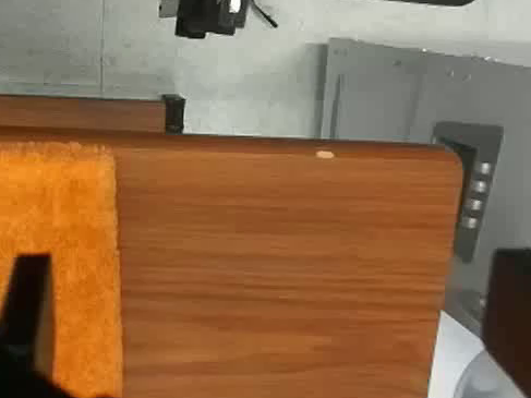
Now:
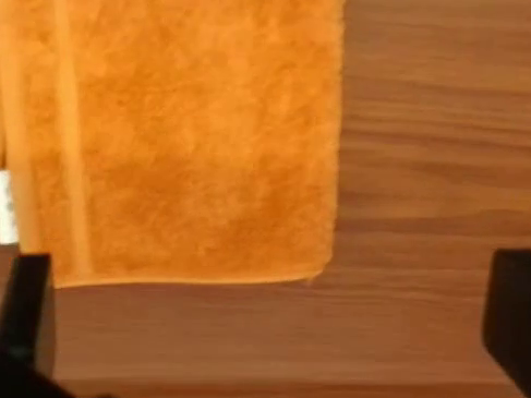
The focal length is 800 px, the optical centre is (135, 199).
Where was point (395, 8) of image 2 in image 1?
[163, 191]
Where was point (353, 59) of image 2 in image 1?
[131, 234]
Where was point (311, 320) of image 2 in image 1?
out of view
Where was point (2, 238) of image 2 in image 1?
out of view
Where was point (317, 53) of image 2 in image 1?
[94, 235]
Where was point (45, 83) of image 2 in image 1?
out of view
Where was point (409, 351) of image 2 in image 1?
out of view
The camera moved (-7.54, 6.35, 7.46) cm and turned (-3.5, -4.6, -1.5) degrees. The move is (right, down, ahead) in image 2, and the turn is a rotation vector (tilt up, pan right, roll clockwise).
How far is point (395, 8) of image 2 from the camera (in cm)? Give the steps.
In image 1: (163, 191)
Lens distortion: small
Corrected for the turn = (163, 191) rotated by (3.5, 4.6, 1.5) degrees = (229, 143)
Disparity in x = 229 − 395 = -166 px
Pixels from centre = 229 − 135 = 94 px
Depth = (focal length × move right − pixels from centre × move ahead) ÷ disparity = (800 × (-7.54) − 94 × 7.46) ÷ (-166) = (-6032 − 701.24) ÷ (-166) = -6733.24 ÷ (-166) = 40.6 cm
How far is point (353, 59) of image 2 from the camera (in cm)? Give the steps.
In image 1: (131, 234)
Lens distortion: small
Corrected for the turn = (131, 234) rotated by (3.5, 4.6, 1.5) degrees = (195, 186)
Disparity in x = 195 − 353 = -158 px
Pixels from centre = 195 − 135 = 60 px
Depth = (focal length × move right − pixels from centre × move ahead) ÷ disparity = (800 × (-7.54) − 60 × 7.46) ÷ (-158) = (-6032 − 447.6) ÷ (-158) = -6479.6 ÷ (-158) = 41.0 cm
